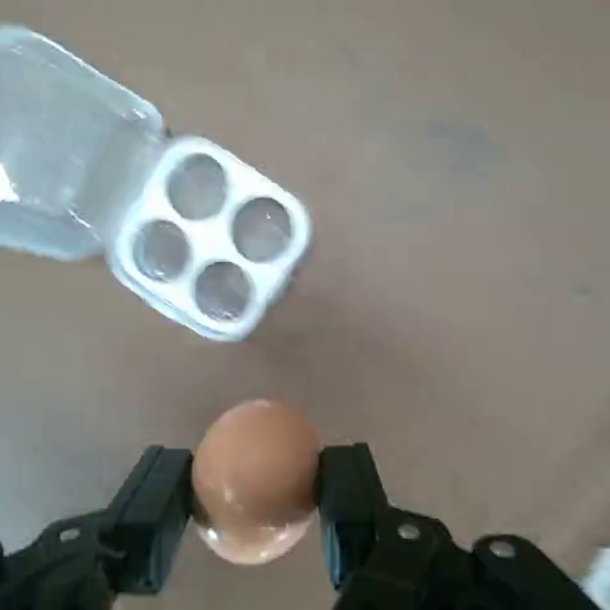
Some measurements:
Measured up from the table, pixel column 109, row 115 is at 4 cm.
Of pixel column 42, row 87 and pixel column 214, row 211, pixel column 214, row 211 is lower.
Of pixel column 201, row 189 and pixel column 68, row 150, pixel column 68, row 150 is higher.
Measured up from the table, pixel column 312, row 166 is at 0 cm.
